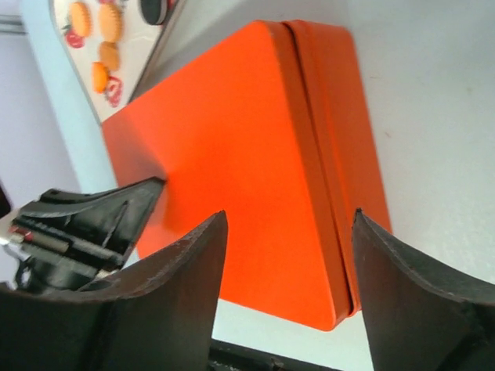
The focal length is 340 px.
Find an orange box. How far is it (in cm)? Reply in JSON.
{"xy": [249, 127], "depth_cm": 22.0}
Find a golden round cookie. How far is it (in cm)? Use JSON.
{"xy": [110, 26], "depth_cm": 44.3}
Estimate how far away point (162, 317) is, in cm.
7.3
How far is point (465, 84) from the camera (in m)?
0.199
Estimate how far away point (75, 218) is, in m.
0.312
